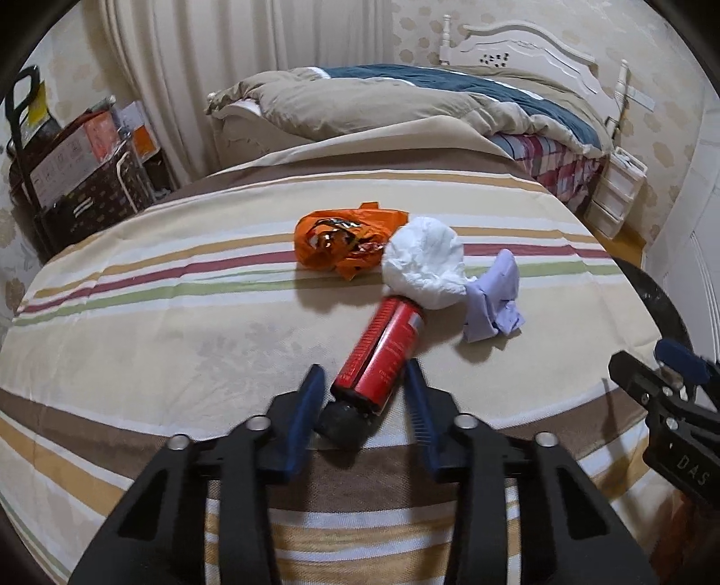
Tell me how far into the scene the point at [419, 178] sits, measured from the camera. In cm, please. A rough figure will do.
24 cm
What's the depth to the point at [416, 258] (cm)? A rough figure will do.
12 cm
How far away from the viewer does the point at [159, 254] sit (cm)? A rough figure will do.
19 cm
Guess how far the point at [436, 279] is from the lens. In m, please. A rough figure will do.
0.12 m
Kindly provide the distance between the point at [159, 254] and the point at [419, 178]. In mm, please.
248 mm
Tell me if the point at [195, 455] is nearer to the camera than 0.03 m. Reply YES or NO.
NO
